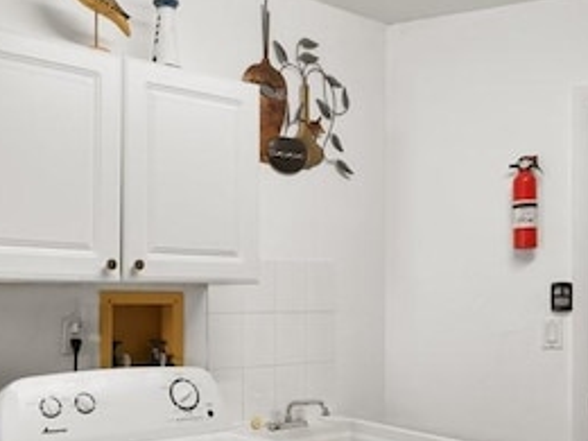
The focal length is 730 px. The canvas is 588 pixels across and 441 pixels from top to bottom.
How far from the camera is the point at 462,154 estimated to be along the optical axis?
3.12 m

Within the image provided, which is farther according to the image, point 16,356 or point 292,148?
point 292,148

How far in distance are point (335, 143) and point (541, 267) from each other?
938mm

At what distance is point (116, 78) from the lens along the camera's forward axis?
1.90m

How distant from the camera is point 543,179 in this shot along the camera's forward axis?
2.98 metres

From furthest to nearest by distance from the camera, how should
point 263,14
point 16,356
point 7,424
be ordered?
point 263,14, point 16,356, point 7,424

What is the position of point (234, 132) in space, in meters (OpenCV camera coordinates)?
(-0.18, -0.25, 2.16)

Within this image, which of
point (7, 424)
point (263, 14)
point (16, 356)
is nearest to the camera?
point (7, 424)

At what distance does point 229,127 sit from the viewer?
2.15 metres

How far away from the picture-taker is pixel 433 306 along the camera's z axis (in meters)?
3.11

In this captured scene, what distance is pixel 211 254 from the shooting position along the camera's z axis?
208cm

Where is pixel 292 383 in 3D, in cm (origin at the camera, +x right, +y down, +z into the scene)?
(-1, 62, 273)

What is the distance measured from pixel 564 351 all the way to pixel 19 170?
2.14 m

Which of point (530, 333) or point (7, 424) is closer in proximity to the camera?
point (7, 424)

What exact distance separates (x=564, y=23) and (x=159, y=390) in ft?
6.97

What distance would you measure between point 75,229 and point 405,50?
1938 millimetres

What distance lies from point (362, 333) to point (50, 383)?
159 cm

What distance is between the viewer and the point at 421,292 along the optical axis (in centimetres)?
314

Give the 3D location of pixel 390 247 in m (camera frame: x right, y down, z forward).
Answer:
(0.41, 0.13, 3.23)

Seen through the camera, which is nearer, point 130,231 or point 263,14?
point 130,231

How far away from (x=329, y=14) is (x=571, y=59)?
3.08 ft

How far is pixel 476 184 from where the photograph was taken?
10.1 feet

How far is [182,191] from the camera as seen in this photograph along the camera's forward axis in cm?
202
